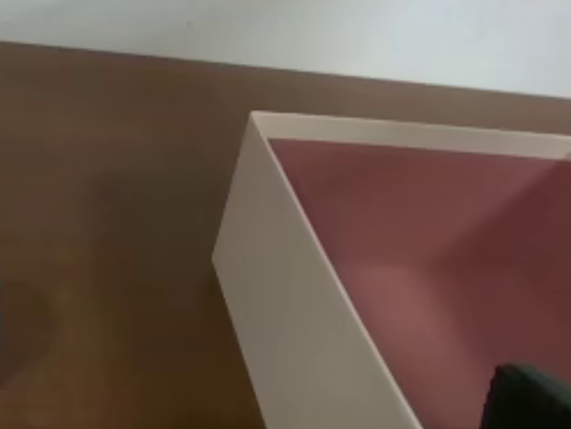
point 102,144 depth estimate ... 19.1 in
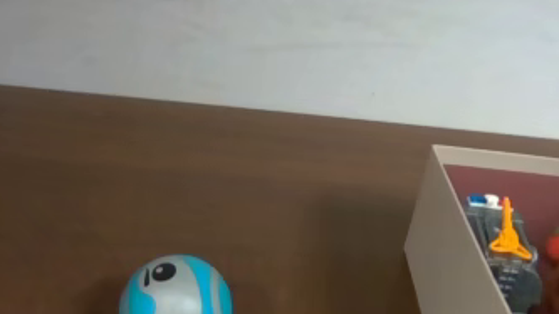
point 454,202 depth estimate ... 12.5 in
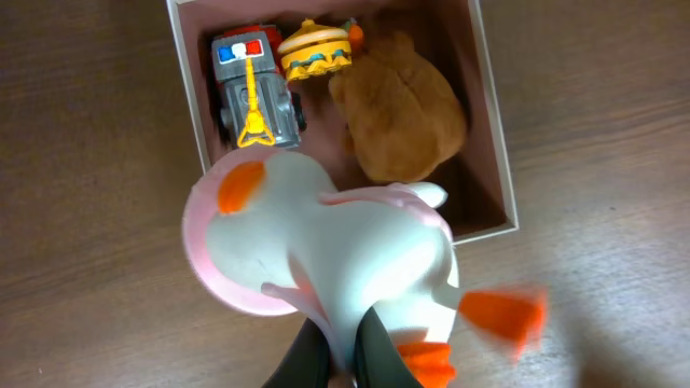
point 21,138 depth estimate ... 11.8 in
